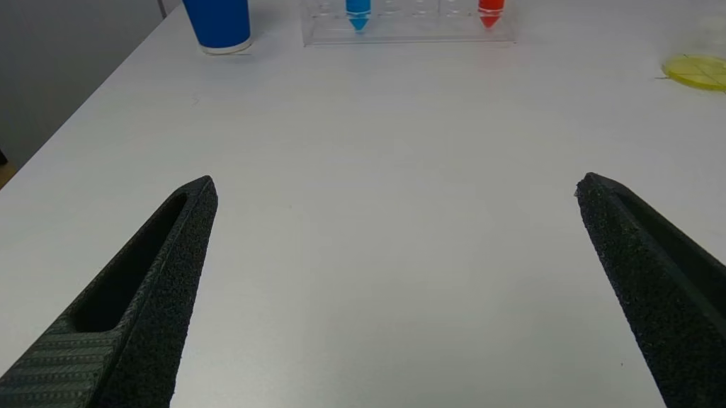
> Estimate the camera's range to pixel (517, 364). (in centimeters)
around 23.0 cm
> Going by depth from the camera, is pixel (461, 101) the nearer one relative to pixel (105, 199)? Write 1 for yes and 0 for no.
0
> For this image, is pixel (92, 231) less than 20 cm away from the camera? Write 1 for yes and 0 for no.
0
